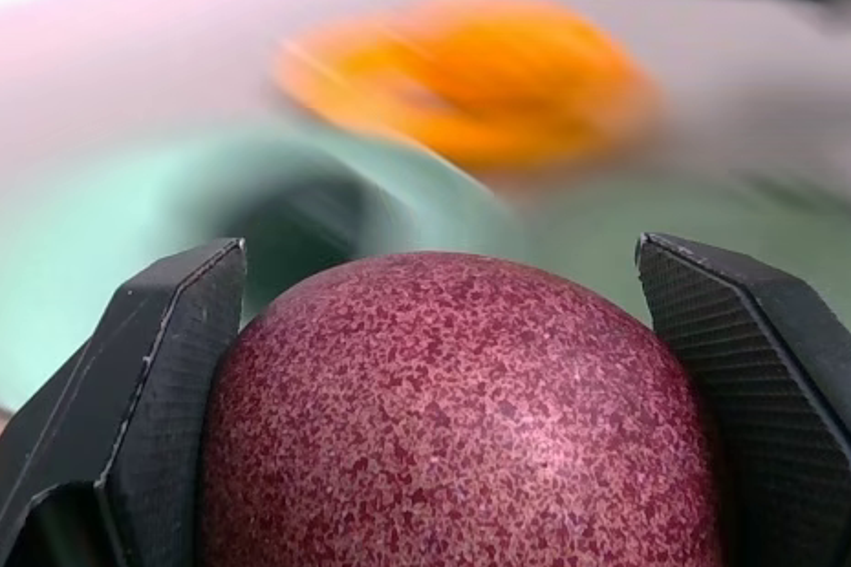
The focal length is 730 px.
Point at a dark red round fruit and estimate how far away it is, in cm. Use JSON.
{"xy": [456, 447], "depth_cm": 6.5}
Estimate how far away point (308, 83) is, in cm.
40.9
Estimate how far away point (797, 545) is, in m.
0.063
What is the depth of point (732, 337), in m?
0.074
